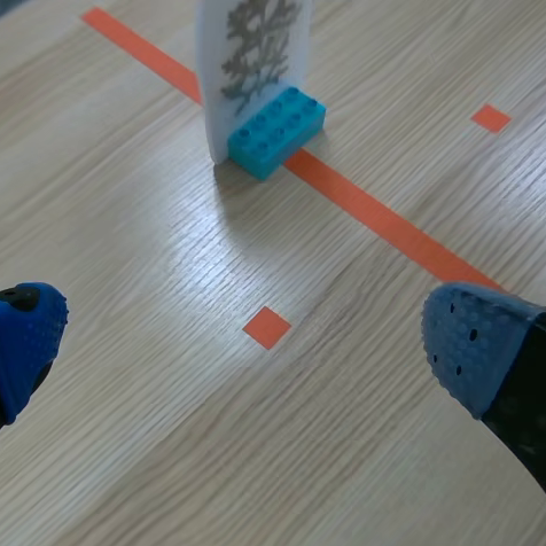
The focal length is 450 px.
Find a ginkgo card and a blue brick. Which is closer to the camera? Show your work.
Ginkgo card: pixel (252, 43), depth ≈ 24.3 cm
Blue brick: pixel (290, 121), depth ≈ 28.7 cm
Depths: 24.3 < 28.7
Closer: ginkgo card
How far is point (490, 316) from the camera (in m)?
0.086
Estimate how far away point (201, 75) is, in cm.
23.5
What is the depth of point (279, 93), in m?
0.297
